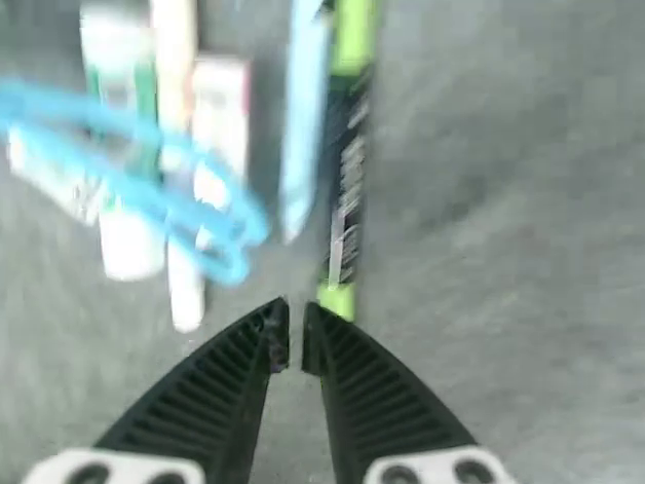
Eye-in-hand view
Please report the distance between the lens and the green pen seen at (346,191). Use metres. Round it. approx. 0.16 m
Compute the depth of the point at (630,280) in camera coordinates. Use metres. Round it. approx. 0.17 m
The green pen seen at (346,191) is how far from the point at (630,280) (metres)? Round it. approx. 0.11 m
which is deeper the point at (100,36) or the point at (155,402) the point at (100,36)
Check if the point at (377,172) is closer to camera than the point at (494,403). True or false? true
For this image, is the point at (30,324) less than 0.12 m away from the camera? True or false? false
